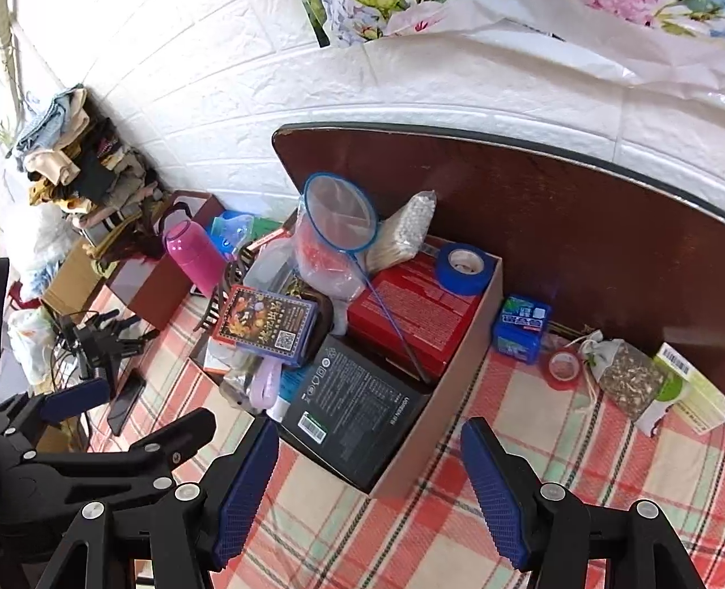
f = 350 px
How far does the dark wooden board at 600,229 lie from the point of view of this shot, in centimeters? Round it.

23 cm

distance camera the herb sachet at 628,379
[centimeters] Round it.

27 cm

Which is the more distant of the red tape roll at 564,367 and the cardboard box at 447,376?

the red tape roll

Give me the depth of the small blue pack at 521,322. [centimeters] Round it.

35 cm

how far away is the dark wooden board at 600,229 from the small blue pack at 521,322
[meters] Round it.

0.14 m

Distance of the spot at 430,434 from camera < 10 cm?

no

